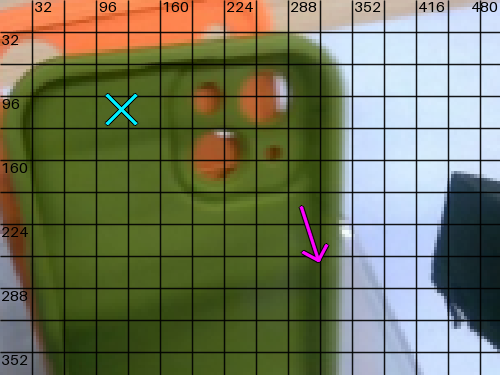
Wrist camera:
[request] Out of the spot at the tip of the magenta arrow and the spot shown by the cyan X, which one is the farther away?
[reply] spot at the tip of the magenta arrow
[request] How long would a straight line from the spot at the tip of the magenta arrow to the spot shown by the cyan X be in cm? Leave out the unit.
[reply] 6.6
